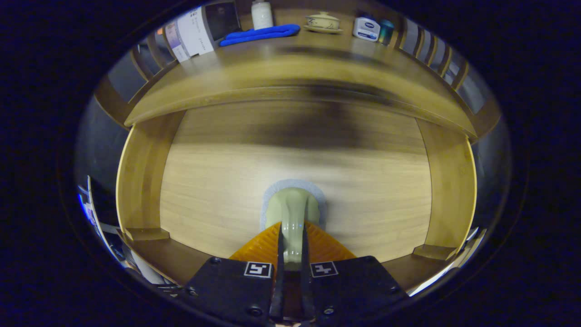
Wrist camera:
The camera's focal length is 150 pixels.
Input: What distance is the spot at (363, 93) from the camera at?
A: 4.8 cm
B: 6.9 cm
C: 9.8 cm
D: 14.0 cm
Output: C
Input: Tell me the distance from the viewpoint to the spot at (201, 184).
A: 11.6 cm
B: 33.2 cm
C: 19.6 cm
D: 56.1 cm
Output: C
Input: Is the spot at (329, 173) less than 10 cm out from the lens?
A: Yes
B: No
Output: B
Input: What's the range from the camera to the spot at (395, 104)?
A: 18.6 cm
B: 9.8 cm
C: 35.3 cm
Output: B
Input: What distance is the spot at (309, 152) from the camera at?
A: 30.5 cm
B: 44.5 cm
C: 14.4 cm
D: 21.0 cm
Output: D
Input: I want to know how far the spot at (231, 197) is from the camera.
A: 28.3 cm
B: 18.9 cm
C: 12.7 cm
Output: B
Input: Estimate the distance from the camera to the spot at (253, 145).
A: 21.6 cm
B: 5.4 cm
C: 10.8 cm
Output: A
